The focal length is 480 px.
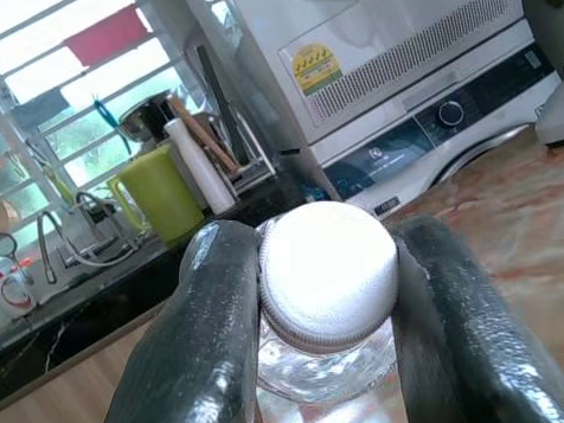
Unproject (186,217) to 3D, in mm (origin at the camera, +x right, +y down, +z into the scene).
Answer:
(-214, 13, 1092)

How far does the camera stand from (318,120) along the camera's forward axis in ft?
3.030

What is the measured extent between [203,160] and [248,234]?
0.948 m

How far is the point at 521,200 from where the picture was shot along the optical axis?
532mm

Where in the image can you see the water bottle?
(325,293)

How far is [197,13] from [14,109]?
60.9 centimetres

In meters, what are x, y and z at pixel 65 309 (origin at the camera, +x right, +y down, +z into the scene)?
(-0.465, 0.212, 1.040)

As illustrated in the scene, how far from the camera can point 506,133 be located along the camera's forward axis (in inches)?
36.06

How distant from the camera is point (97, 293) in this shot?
3.387ft

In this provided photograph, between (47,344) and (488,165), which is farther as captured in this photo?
(47,344)

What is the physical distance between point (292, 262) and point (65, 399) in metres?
1.099

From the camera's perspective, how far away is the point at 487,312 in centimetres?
6.5

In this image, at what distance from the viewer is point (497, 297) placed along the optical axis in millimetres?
68

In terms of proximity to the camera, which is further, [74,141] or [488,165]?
[74,141]

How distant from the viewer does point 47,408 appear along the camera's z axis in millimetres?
1009

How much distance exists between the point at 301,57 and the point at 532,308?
2.208 ft

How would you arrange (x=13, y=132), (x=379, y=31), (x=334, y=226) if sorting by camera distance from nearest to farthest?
(x=334, y=226), (x=379, y=31), (x=13, y=132)

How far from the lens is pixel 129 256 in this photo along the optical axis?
129.5 cm
